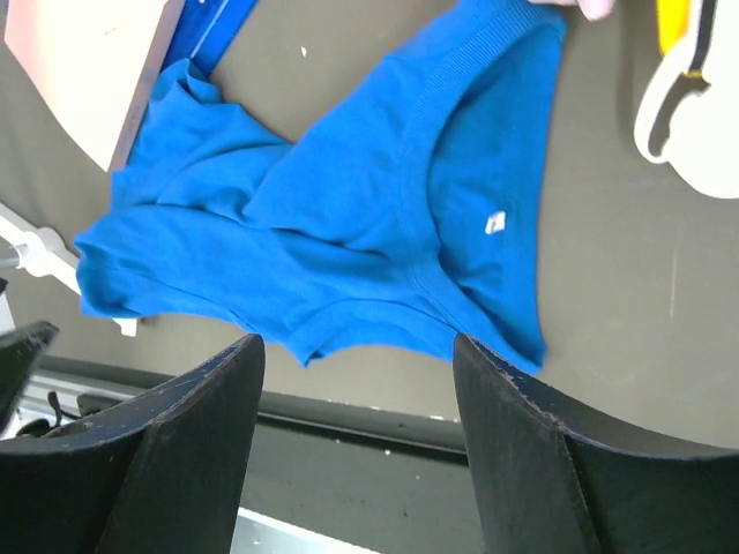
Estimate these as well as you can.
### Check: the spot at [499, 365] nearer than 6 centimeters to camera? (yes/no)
No.

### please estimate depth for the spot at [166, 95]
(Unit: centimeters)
Around 38.7 centimeters.

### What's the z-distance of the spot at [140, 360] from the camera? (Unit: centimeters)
Around 55.0 centimeters.

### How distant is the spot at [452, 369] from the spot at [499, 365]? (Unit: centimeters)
Around 25.2 centimeters.

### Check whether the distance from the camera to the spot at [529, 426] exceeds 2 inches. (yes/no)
Yes.

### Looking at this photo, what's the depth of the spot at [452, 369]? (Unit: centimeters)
Around 35.8 centimeters.

